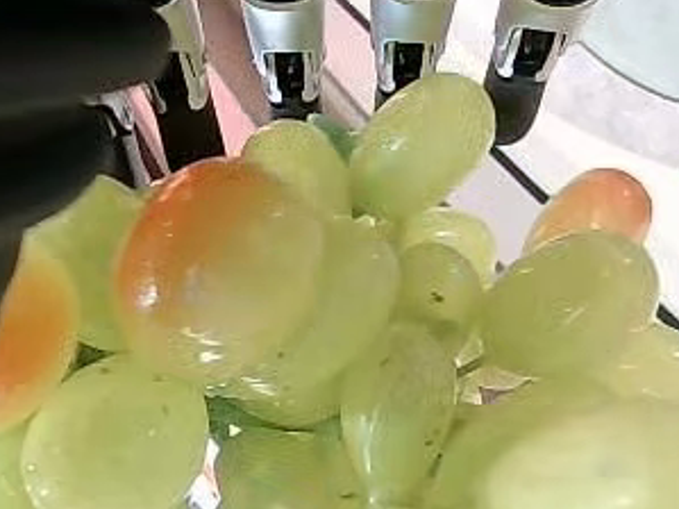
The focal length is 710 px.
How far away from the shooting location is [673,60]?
2.028 ft

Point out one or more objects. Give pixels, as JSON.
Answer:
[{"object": "grapes", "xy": [389, 412]}]

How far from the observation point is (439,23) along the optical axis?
7.11 inches

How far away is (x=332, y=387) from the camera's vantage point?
0.363 ft

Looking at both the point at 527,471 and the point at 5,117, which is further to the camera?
the point at 527,471

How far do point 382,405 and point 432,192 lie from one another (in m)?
0.043

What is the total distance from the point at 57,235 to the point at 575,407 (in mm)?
75

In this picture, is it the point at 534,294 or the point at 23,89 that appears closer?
the point at 23,89

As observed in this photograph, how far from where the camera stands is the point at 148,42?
68 millimetres

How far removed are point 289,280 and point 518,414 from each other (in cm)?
3.9

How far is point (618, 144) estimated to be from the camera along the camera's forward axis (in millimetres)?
1330

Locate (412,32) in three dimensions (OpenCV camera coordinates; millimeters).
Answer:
(18, -53, 180)

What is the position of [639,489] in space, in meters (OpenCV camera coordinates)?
(0.038, 0.030, 0.088)

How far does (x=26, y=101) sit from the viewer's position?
0.057 meters

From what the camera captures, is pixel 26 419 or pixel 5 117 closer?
pixel 5 117

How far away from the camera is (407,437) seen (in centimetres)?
10.4

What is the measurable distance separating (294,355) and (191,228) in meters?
0.023

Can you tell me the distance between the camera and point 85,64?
62 millimetres
